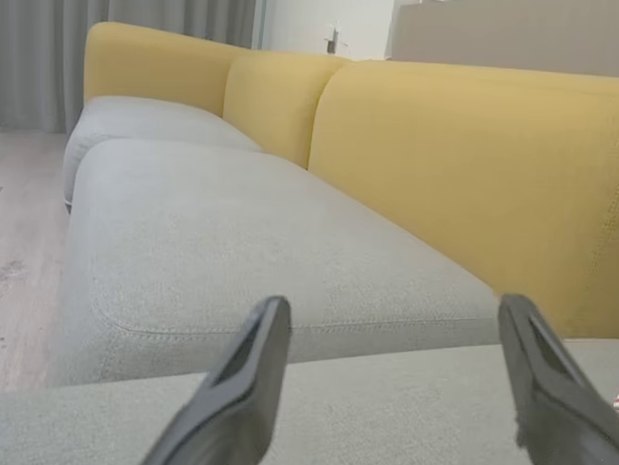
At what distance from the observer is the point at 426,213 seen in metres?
1.017

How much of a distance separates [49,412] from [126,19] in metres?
3.366

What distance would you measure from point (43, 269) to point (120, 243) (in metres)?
0.848

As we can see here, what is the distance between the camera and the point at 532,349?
3.68 inches

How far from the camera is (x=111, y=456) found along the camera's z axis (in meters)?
0.279

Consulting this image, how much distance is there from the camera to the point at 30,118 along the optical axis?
3.259m

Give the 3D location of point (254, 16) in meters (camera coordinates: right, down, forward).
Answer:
(-0.329, -1.355, 3.485)

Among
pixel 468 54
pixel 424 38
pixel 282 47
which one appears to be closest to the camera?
pixel 468 54

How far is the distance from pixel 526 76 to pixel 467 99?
117 millimetres

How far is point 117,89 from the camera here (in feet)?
8.559

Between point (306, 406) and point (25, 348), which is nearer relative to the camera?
point (306, 406)

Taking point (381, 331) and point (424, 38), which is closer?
point (381, 331)

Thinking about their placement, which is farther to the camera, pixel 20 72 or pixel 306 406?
pixel 20 72

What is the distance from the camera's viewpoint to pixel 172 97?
8.712 ft

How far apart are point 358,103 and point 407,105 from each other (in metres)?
0.240

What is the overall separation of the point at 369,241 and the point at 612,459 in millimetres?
750

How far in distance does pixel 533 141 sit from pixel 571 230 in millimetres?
160

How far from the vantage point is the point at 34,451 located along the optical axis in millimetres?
281

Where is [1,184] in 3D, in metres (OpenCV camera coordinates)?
(-1.125, -0.174, 2.122)

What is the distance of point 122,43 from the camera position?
8.443ft

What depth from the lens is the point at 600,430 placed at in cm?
7.4

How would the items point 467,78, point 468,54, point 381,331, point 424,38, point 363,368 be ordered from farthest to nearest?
point 424,38, point 468,54, point 467,78, point 381,331, point 363,368

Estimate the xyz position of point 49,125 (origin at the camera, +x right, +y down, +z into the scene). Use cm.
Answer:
(-147.8, -61.3, 330.6)
